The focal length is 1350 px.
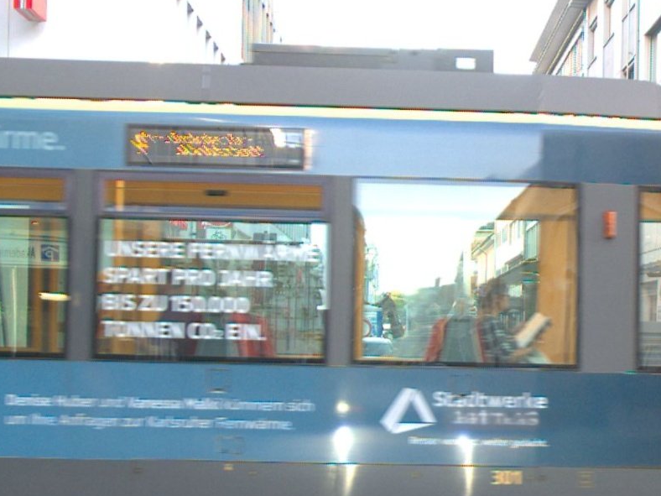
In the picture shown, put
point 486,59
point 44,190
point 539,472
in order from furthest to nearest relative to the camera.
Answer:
point 44,190
point 486,59
point 539,472

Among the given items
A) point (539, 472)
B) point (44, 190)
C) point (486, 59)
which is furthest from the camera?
point (44, 190)

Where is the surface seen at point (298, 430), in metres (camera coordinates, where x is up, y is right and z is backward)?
(-1.21, -0.22, -9.42)

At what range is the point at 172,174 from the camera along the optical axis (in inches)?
378

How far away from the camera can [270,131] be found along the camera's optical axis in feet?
31.6

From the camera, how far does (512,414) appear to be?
937cm

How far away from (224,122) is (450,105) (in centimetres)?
160

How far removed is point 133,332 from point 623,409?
346 cm

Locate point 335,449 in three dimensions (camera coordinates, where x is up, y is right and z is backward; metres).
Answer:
(-1.33, 0.04, -9.38)

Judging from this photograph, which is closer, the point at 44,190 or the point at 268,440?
the point at 268,440

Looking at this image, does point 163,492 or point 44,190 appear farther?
point 44,190

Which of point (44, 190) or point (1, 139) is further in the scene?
point (44, 190)

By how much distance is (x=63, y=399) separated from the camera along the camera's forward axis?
9513mm

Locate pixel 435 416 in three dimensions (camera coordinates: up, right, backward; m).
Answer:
(-1.12, 0.73, -9.36)

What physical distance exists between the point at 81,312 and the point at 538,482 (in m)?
3.46

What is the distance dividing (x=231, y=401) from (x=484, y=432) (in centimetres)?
176

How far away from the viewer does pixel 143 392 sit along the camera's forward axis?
9479mm

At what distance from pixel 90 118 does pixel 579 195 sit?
4364 mm

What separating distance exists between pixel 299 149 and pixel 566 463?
280 cm

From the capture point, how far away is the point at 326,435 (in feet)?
30.8

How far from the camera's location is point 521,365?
9.43 meters

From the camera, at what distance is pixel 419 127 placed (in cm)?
953

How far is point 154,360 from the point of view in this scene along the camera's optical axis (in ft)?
31.0
